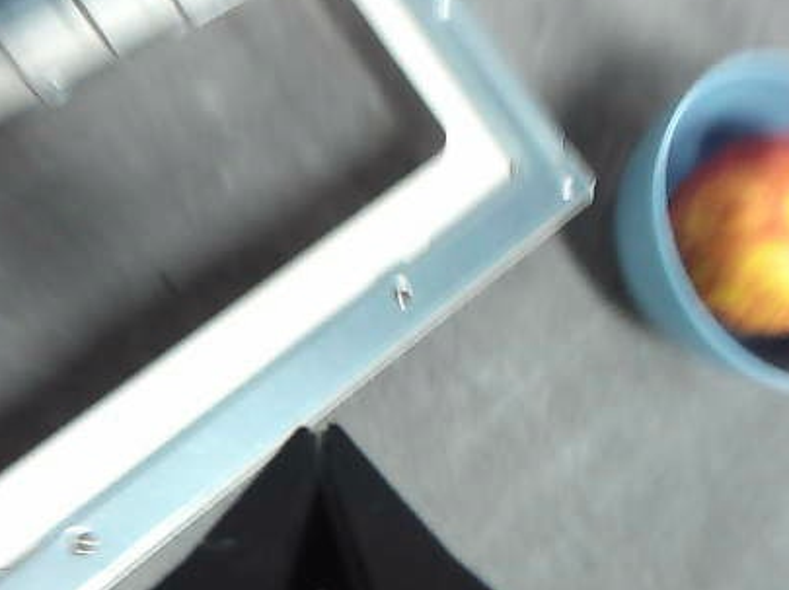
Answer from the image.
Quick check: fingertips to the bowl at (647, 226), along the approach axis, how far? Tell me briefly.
About 192 millimetres, forward only.
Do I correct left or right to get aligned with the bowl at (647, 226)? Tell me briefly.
My answer: right.
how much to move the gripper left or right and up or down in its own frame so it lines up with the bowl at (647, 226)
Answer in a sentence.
It's 116 millimetres right and 37 millimetres down in the gripper's frame.
